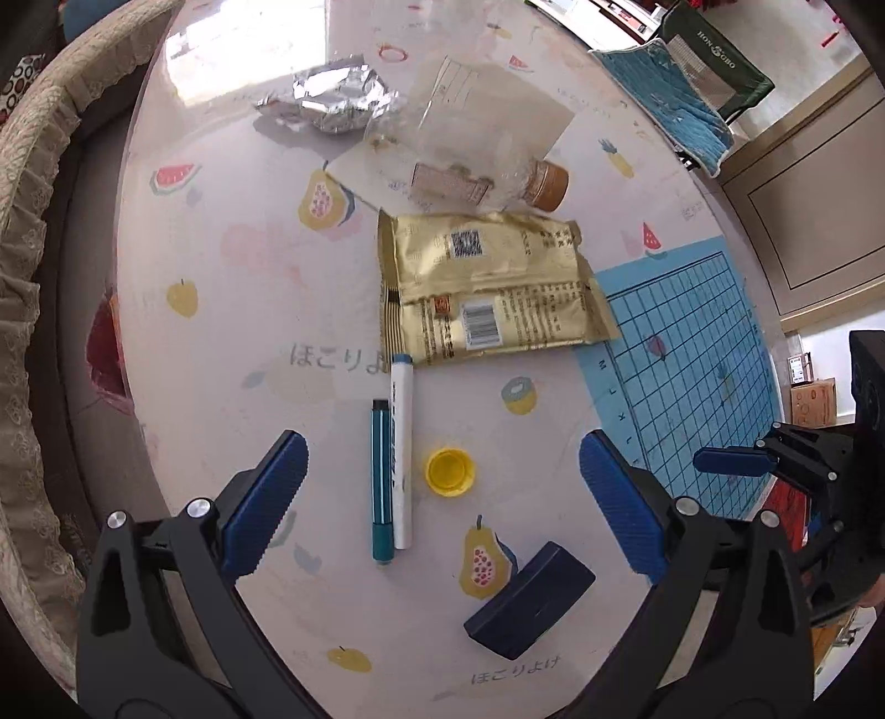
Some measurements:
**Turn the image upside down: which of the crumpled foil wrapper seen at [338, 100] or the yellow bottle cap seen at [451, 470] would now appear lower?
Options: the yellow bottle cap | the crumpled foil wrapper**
the crumpled foil wrapper

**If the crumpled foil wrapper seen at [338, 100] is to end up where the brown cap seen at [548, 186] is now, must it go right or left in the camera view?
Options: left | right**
right

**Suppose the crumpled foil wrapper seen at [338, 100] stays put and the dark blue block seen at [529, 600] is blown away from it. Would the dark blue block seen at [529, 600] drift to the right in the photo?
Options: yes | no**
yes

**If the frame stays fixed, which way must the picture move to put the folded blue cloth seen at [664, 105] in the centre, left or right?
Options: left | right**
left

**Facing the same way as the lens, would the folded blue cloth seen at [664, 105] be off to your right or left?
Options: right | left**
right

